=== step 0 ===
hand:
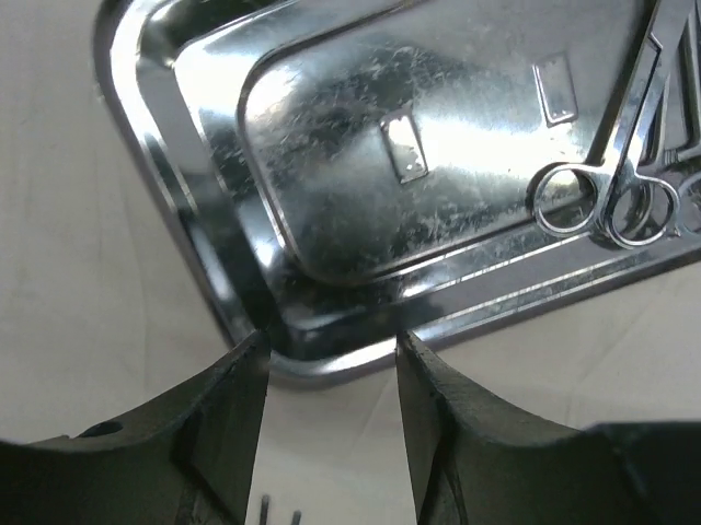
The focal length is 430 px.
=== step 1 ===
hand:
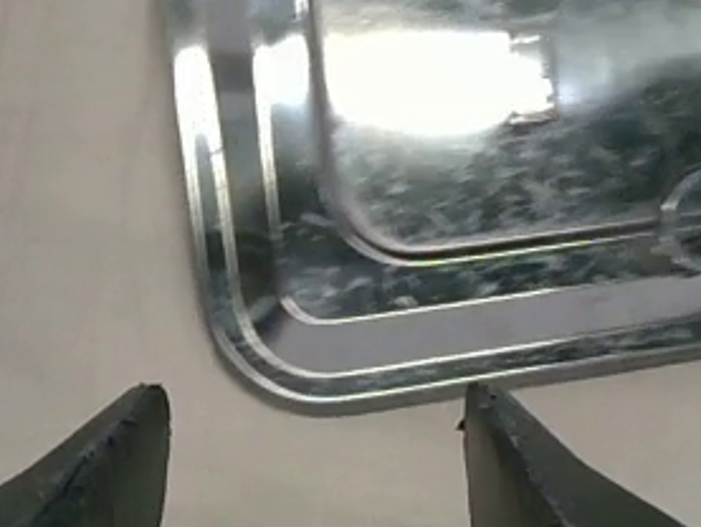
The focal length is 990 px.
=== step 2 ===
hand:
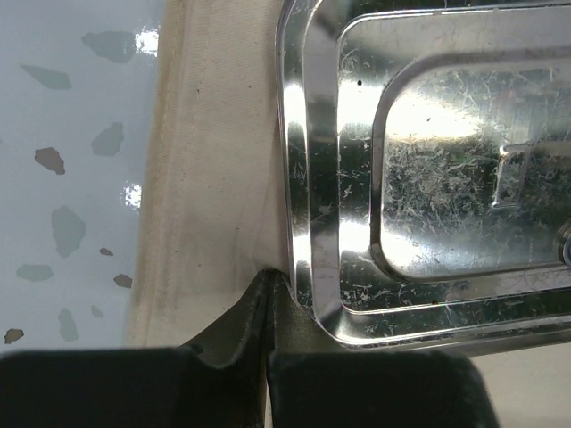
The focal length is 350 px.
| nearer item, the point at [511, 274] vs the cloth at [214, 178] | The cloth at [214, 178] |
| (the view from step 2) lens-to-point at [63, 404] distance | 0.030m |
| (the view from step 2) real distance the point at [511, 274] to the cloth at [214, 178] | 0.137m |
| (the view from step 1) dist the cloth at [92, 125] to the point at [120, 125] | 0.007m |
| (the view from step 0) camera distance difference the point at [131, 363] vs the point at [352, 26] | 0.037m |
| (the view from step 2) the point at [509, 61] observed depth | 0.124m |
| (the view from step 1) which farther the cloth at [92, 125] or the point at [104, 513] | The cloth at [92, 125] |
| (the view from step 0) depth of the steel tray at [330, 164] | 0.163m |
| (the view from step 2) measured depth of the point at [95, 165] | 0.129m |
